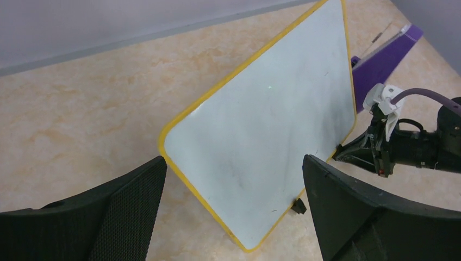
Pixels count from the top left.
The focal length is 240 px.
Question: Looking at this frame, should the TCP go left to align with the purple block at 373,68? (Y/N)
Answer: N

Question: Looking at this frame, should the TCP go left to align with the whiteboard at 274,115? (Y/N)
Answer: N

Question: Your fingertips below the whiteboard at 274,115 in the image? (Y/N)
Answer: Y

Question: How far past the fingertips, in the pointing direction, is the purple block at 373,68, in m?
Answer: 0.307 meters

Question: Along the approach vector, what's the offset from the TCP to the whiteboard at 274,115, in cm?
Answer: 14.7 centimeters

